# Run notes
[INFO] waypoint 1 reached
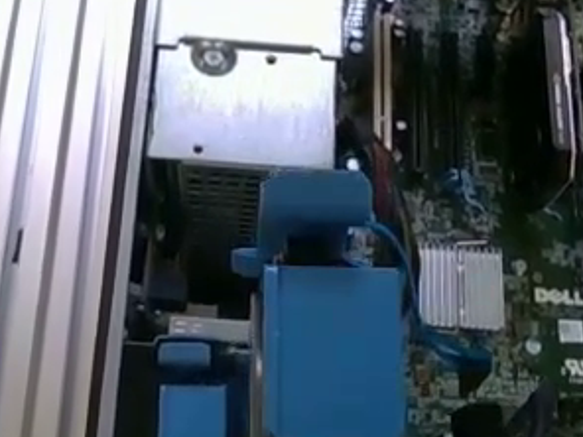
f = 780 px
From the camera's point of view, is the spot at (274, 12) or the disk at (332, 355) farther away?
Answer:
Looks like the spot at (274, 12).
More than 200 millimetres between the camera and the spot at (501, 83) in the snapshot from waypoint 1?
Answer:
Yes.
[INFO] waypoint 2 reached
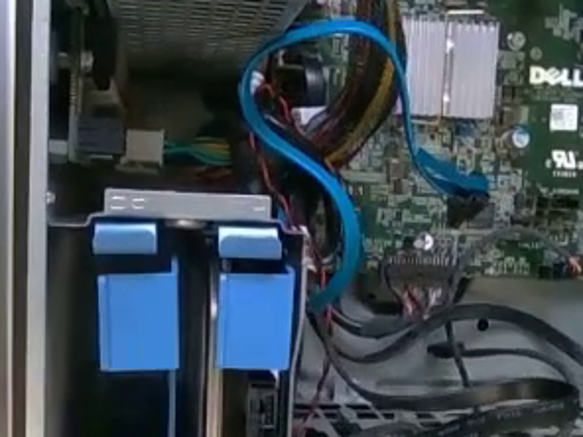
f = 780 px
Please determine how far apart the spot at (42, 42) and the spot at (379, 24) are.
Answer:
132 millimetres
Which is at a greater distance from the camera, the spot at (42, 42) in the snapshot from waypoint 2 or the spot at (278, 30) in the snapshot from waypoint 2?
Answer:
The spot at (278, 30) in the snapshot from waypoint 2.
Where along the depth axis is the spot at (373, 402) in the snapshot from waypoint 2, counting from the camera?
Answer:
It's roughly 356 millimetres from the lens.
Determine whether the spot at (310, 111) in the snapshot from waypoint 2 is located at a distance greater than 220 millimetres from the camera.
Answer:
Yes.
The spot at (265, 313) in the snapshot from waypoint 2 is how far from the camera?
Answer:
About 209 millimetres from the camera.
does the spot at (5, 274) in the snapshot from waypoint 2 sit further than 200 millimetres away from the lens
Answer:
Yes.
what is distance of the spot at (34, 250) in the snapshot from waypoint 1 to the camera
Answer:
Approximately 406 millimetres.
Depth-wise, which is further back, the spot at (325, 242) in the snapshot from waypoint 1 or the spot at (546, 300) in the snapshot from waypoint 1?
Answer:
That's the spot at (546, 300) in the snapshot from waypoint 1.
